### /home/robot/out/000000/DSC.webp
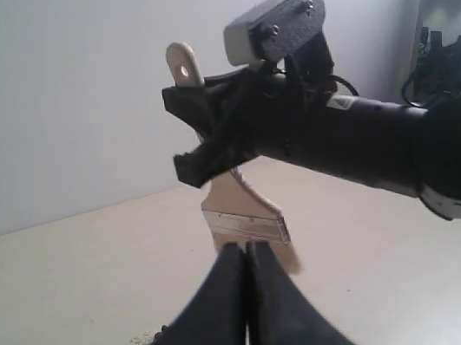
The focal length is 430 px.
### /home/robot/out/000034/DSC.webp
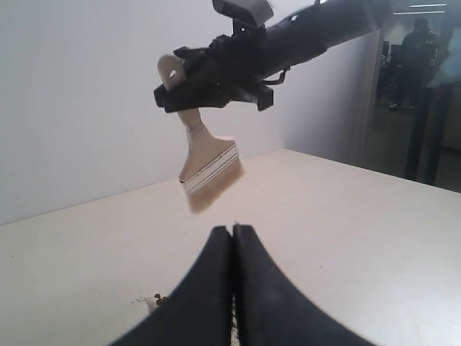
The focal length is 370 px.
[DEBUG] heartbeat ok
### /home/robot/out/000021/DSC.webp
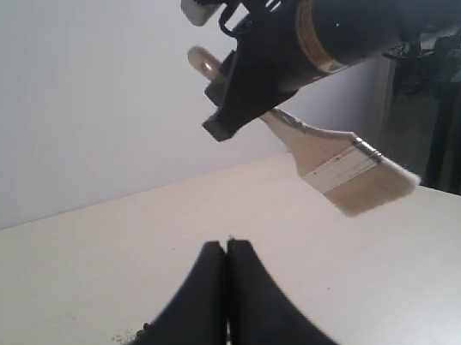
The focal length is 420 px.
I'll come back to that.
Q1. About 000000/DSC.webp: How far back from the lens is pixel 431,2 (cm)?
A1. 113.8

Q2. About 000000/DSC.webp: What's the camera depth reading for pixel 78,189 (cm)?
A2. 73.3

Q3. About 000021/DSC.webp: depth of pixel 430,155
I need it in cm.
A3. 127.9

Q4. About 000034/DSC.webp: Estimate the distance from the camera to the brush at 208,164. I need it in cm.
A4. 41.9

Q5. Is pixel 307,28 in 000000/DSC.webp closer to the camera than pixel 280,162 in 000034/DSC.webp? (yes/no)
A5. Yes.

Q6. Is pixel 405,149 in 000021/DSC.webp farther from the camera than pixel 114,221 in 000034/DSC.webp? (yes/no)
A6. Yes.

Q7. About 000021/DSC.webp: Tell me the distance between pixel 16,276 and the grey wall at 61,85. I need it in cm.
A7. 29.8

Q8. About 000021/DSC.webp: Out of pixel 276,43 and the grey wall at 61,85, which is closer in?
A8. pixel 276,43

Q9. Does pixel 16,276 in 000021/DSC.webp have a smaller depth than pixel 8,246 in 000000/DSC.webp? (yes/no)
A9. Yes.

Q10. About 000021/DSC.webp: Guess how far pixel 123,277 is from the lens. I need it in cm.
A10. 54.6

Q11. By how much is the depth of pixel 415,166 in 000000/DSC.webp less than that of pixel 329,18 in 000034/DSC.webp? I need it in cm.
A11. 14.0

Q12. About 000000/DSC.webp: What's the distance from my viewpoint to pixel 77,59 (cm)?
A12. 66.7

